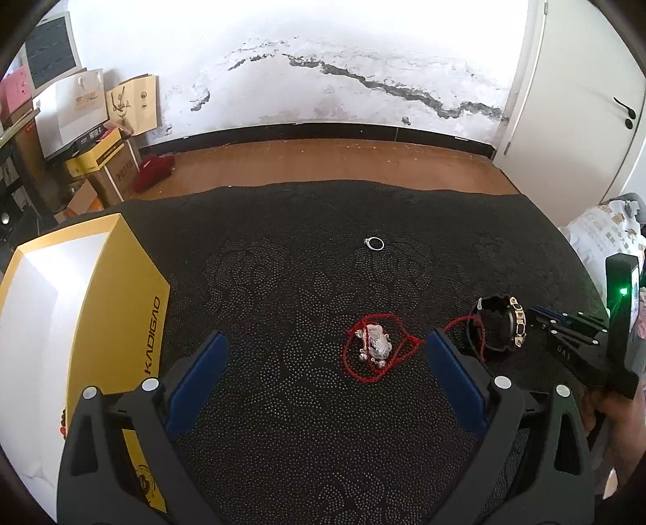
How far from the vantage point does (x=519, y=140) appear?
1112mm

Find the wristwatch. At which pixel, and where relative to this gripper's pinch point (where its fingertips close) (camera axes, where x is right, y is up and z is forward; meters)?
(501,329), offset (0.174, -0.032, 0.061)

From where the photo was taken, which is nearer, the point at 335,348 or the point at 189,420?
the point at 189,420

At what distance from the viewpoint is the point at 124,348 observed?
13.0 cm

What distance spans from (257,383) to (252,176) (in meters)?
1.11

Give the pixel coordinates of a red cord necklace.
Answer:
[374,349]

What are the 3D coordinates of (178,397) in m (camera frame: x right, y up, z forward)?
(-0.048, -0.045, 0.062)

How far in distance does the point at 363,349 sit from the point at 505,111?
1.93 m

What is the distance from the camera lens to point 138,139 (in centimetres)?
112.3

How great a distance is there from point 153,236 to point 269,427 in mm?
272

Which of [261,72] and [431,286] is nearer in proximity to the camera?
[431,286]

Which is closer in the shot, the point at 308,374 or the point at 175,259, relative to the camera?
the point at 308,374

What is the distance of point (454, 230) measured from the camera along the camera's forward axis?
30.2 cm

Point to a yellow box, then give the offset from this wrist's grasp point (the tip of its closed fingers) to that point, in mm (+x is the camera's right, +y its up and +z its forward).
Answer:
(121, 307), offset (-152, 0, 6)

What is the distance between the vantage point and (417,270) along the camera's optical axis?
25.9cm

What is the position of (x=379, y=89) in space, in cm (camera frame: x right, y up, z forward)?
(31.3, 98.0, 113.9)

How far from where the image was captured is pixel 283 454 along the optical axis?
0.15 m

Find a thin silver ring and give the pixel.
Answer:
(376,243)

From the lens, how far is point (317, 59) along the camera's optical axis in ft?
3.22

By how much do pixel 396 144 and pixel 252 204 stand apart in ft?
4.52

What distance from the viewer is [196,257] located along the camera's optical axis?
256mm
